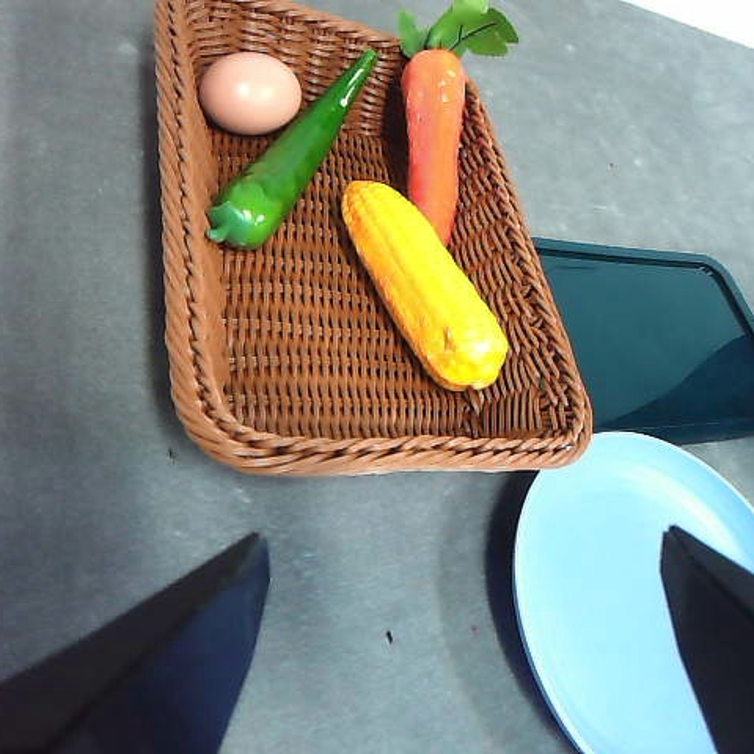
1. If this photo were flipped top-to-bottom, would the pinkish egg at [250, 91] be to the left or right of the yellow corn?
left
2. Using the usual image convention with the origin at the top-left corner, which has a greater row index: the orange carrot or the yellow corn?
the yellow corn
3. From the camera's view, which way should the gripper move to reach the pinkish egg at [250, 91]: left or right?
left
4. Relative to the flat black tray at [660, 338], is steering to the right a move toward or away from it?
toward
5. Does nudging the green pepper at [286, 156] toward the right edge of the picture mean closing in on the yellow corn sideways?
yes
